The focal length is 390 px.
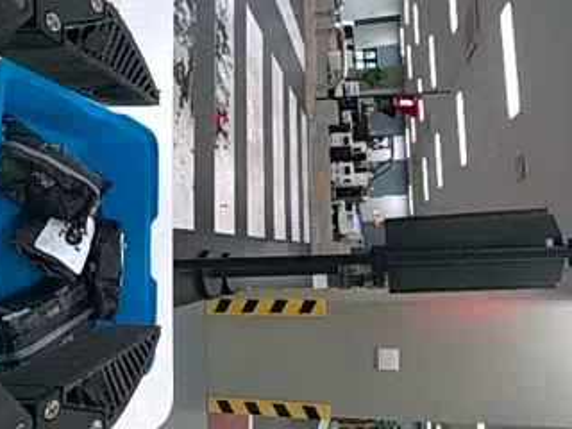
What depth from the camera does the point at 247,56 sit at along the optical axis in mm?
3705

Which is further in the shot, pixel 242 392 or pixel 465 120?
pixel 465 120

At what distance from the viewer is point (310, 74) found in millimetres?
6902

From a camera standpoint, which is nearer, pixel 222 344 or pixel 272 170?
pixel 222 344

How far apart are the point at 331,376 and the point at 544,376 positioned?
1.197 meters

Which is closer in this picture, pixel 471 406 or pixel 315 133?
pixel 471 406

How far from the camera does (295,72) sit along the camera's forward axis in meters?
6.071

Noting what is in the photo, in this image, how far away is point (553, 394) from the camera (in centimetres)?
208.4

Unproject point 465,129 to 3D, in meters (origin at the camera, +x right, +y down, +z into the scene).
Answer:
(2.933, -1.388, 6.192)

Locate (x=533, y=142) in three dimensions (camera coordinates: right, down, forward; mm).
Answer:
(2476, -725, 3757)

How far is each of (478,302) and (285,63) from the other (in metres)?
4.185

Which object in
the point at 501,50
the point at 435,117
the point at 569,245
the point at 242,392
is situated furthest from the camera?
the point at 435,117

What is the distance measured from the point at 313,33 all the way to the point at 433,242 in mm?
6397

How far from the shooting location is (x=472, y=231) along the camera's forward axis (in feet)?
5.398

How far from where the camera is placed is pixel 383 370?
2.300m

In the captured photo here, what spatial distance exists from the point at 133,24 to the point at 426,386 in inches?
92.13

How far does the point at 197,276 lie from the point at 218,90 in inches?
55.99

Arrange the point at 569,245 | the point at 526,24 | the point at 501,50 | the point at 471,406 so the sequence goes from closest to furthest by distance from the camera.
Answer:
the point at 569,245 < the point at 471,406 < the point at 526,24 < the point at 501,50

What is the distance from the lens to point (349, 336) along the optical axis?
2.362 metres

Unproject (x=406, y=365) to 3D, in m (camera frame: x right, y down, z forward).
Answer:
(0.718, 0.898, 2.274)

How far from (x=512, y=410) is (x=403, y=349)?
0.668 meters

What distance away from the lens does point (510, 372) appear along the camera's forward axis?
7.031ft

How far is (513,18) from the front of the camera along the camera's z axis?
159.91 inches
